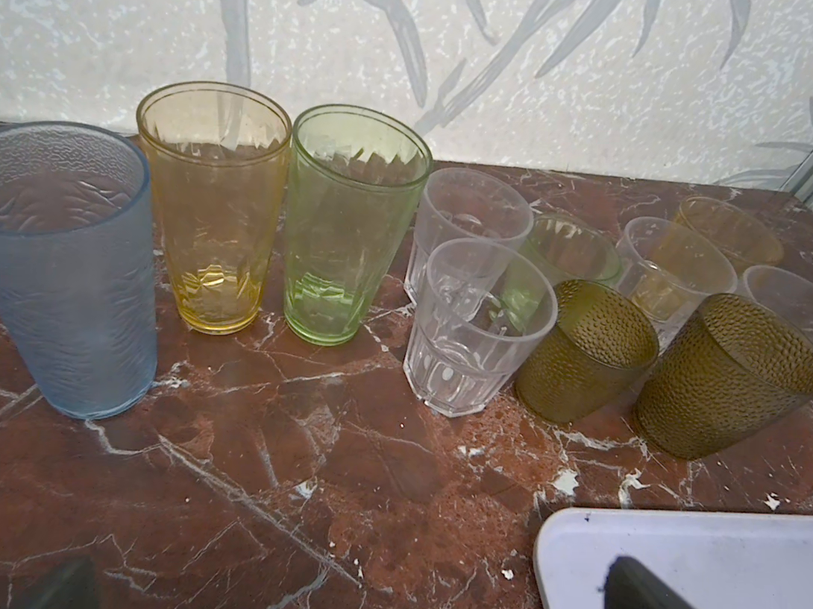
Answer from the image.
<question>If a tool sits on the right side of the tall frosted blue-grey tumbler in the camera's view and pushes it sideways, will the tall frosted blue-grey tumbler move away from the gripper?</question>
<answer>yes</answer>
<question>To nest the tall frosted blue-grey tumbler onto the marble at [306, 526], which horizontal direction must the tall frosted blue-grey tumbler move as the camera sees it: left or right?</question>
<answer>right</answer>
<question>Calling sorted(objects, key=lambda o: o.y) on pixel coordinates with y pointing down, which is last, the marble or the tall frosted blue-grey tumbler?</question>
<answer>the marble</answer>
